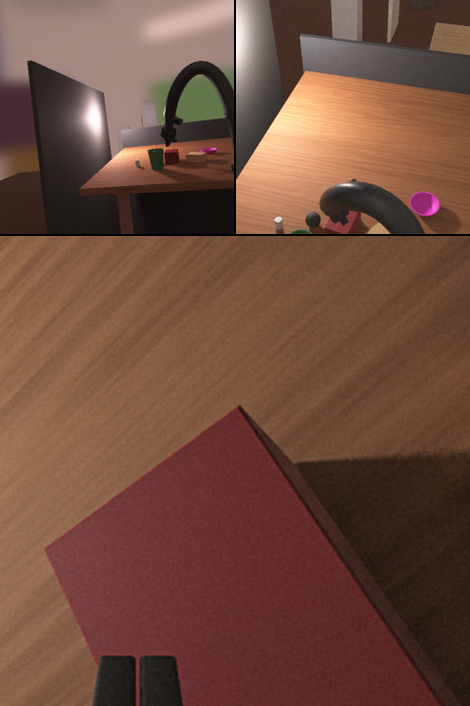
I want to know how far the box seen at (268,622) is from the camera. Use m. Digits only.
0.140
Checking: how far is the box seen at (268,622) from point (171,577) (m)? Digits only.
0.026
How far from the camera would you say point (416,638) is (m)? Digits only.
0.185
Need to know the nearer one: point (338,598) or point (432,472).
point (338,598)
Next, the distance between point (338,598) and point (388,626). Use m. Digits only.
0.011
Depth estimate for point (388,626), please. Use m. Digits only.
0.133
How far from point (353,661) is point (432,472) (m)? Digits only.
0.081
Give me the depth of point (353,661). Use m. Digits only.
0.133
